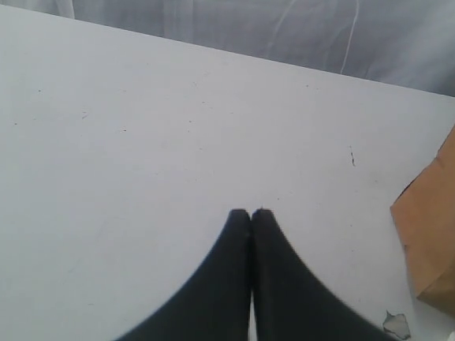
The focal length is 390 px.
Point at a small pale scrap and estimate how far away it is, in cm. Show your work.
Position in the image: (396, 325)
Edge pixels: (382, 324), (408, 327)
Apparent size = sqrt((408 - 382)**2 + (327 - 324)**2) = 26 px
True size ~ 2.0 cm
Depth = focal length * true size / apparent size = 390 * 2.0 / 26 = 30.0 cm
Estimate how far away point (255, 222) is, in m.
0.110
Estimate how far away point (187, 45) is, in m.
0.713
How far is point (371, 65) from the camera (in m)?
0.801
